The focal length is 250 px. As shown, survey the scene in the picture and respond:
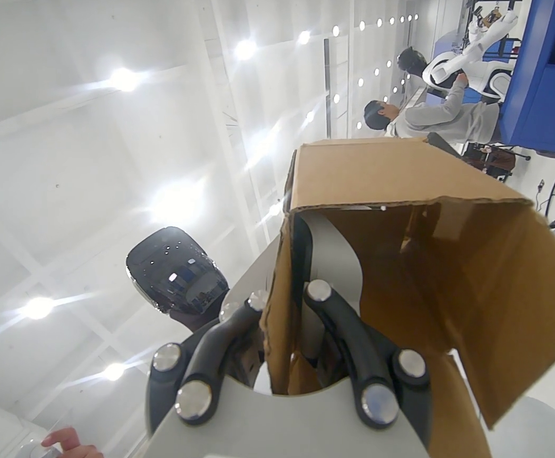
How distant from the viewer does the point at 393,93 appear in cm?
675.6

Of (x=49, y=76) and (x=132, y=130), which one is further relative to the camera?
(x=132, y=130)

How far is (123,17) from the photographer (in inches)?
107.10

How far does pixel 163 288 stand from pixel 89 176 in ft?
10.318

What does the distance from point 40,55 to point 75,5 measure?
2.106 ft

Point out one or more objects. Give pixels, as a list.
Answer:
- carton (412, 259)

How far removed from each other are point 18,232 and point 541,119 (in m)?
4.198

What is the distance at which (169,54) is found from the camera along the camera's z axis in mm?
3149

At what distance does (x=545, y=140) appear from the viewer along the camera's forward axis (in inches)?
39.91

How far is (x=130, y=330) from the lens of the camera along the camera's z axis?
3496mm

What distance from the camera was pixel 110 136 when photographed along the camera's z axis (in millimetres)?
2957

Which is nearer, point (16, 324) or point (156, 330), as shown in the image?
point (16, 324)

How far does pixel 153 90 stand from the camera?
315.1cm

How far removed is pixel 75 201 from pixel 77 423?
2987mm

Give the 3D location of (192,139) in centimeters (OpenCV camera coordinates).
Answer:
(-118.2, -129.2, 362.7)

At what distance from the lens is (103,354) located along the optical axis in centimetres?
330.2

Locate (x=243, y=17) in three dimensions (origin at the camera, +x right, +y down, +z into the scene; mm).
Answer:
(-496, -3282, 3800)

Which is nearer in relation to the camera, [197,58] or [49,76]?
[49,76]
